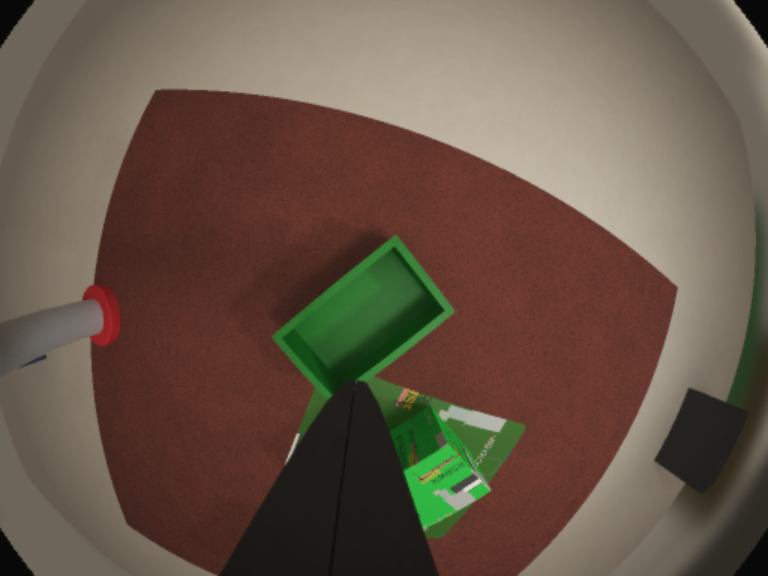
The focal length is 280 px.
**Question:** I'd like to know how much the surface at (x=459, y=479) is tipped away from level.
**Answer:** 0 degrees

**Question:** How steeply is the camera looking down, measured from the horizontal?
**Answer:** 84 degrees

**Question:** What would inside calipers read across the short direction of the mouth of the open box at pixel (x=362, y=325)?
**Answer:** 2.8 inches

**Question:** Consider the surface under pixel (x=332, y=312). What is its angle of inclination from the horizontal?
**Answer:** 0 degrees

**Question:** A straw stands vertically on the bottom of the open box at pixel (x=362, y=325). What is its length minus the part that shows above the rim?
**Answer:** 1.7 inches

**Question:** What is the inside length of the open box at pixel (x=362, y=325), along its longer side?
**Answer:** 5.1 inches

